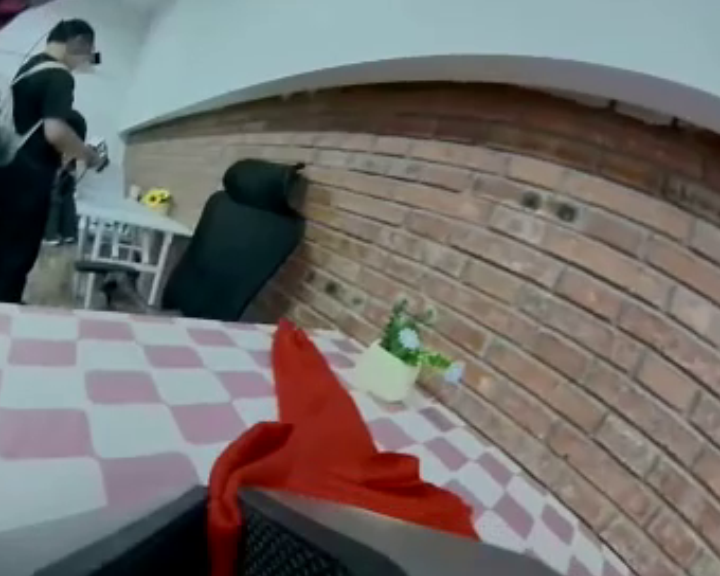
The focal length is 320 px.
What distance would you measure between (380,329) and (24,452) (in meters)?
0.74

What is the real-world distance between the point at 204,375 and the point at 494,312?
1.828ft

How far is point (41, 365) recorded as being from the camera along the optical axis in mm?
219

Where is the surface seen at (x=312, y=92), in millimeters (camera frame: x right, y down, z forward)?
(-123, -699, 1087)

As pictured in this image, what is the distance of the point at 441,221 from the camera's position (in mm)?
765

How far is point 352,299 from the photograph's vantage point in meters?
0.87

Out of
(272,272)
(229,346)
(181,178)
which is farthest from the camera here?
(181,178)

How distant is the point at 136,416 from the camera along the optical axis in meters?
0.24

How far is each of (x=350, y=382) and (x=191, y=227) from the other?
1396 mm

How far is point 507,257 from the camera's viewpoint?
67.2 centimetres

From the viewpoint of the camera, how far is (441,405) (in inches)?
26.73

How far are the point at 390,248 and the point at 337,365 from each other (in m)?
0.34

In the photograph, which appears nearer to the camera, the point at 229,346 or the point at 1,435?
the point at 1,435

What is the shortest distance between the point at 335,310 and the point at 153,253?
1143 mm

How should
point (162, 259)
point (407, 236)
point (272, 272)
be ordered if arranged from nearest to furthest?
1. point (407, 236)
2. point (272, 272)
3. point (162, 259)

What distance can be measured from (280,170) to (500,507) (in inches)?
37.78

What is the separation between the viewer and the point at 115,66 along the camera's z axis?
2689 millimetres

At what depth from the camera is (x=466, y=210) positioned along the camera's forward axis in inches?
28.91

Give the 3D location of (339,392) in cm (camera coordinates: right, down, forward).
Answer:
(-2.5, 15.7, 47.9)

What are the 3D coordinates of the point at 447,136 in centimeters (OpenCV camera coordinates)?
(22.0, -35.1, 77.9)

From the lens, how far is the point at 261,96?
1173 mm

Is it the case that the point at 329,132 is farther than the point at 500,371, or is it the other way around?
the point at 329,132
